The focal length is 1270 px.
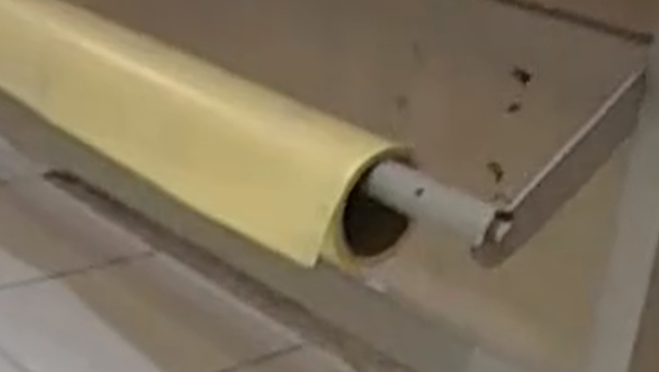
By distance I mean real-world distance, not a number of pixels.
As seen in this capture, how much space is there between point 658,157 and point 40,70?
1.838 ft

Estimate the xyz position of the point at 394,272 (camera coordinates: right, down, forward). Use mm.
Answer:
(61, 81, 1200)

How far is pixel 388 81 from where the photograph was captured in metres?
1.36

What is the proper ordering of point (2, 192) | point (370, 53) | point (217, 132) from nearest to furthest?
point (217, 132), point (370, 53), point (2, 192)

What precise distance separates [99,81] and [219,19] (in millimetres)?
416

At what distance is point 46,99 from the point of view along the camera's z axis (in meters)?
1.17

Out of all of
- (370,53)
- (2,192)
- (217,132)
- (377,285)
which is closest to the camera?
(217,132)

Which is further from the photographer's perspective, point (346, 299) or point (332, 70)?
point (332, 70)

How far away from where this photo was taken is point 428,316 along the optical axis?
119.8 centimetres

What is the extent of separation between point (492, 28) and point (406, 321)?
11.42 inches

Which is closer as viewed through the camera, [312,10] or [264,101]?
[264,101]

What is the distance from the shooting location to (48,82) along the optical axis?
1168mm

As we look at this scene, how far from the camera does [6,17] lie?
4.124ft

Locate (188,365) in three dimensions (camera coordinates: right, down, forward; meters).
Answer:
(-0.159, 0.202, 1.458)

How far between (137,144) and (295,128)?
0.16 meters

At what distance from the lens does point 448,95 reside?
1316 millimetres

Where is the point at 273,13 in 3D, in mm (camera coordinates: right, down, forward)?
(-62, -191, 1413)

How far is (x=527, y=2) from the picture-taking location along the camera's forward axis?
1.01 meters

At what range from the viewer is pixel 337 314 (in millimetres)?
1261

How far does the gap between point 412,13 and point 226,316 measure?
1.679 feet

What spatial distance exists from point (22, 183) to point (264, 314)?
52.9cm

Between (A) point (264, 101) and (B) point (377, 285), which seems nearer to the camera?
(A) point (264, 101)

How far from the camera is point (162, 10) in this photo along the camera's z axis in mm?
1579
